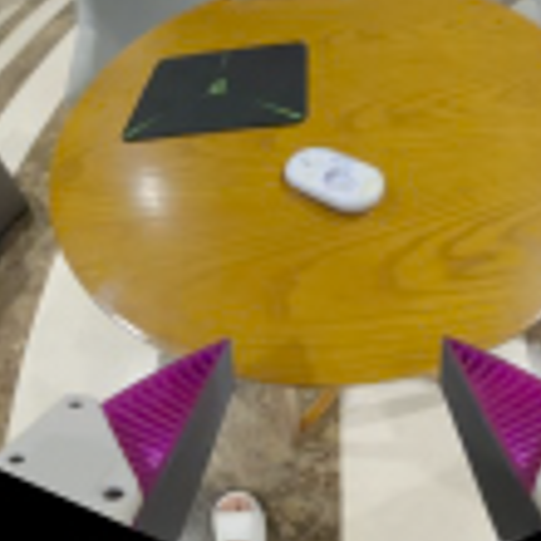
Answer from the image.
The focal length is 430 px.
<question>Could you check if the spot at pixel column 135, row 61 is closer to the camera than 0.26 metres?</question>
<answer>no</answer>
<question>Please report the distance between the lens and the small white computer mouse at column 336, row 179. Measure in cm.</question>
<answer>41.0</answer>
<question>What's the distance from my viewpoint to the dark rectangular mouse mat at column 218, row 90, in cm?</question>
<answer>55.2</answer>
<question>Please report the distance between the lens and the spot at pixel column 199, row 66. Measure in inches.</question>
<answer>23.6</answer>
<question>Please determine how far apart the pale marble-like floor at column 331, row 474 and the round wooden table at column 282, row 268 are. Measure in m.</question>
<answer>0.788</answer>
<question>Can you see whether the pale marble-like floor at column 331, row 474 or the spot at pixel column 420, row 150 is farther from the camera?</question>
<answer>pale marble-like floor at column 331, row 474</answer>
